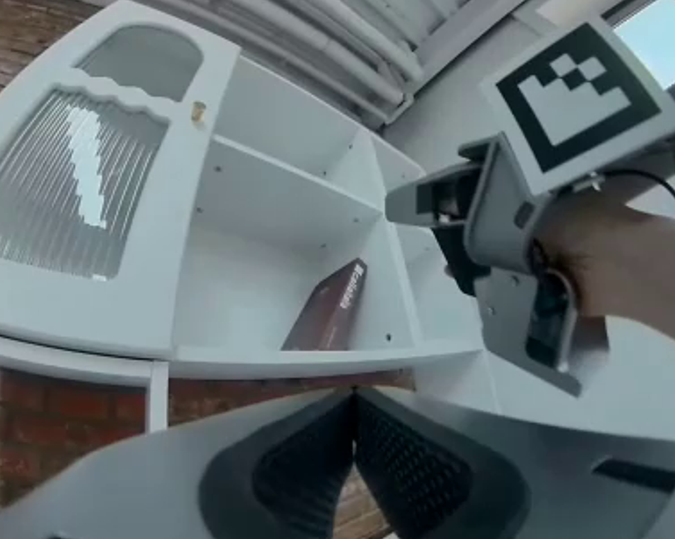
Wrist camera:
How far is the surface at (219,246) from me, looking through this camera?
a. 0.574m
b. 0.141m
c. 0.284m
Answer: a
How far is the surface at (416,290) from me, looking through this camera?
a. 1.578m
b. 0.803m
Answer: b
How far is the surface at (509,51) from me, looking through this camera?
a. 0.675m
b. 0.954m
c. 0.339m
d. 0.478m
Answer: b
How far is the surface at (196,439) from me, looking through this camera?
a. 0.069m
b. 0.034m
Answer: a
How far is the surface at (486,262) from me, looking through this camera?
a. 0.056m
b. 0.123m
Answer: b
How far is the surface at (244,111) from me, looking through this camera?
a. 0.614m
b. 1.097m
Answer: a
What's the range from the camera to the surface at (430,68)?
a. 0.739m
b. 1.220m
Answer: b
